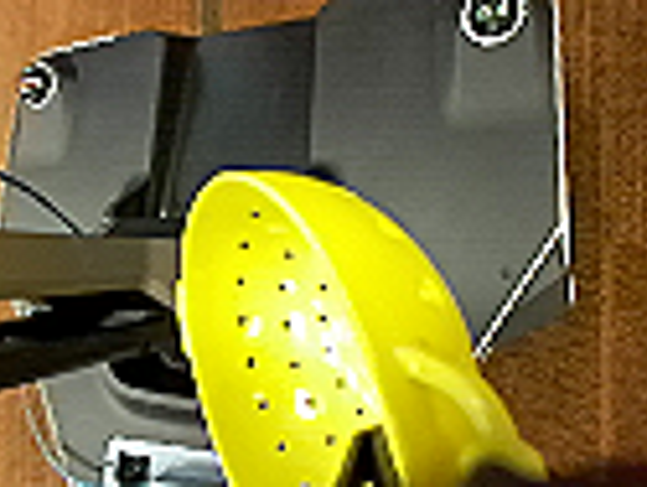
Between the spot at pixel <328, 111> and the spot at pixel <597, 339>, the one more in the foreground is the spot at pixel <328, 111>.
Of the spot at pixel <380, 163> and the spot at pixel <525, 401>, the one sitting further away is the spot at pixel <525, 401>.
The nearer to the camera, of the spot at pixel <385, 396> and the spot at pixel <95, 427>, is the spot at pixel <385, 396>.
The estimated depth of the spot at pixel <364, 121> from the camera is 44cm.
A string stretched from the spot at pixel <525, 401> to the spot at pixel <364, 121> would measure 46cm.
